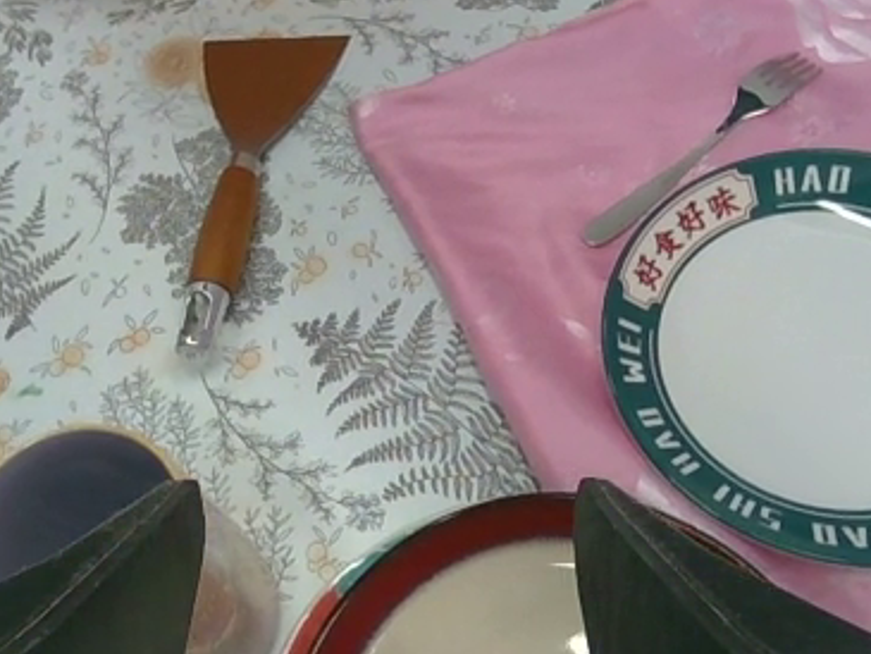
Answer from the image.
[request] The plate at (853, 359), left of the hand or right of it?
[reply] right
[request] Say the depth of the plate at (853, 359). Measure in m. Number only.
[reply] 0.407
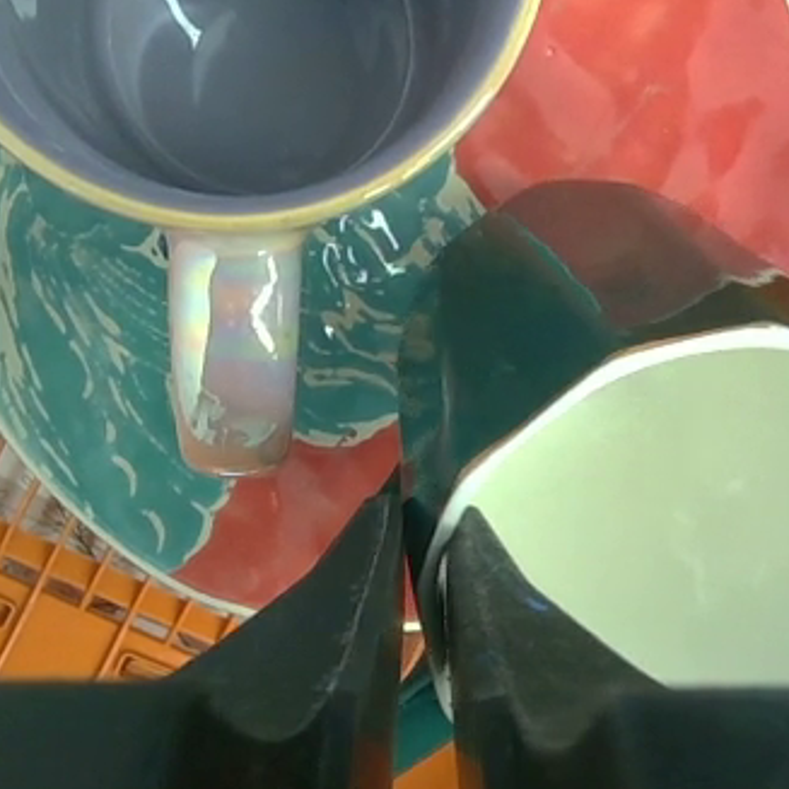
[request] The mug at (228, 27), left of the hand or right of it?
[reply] left
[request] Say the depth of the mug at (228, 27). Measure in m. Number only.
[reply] 0.223
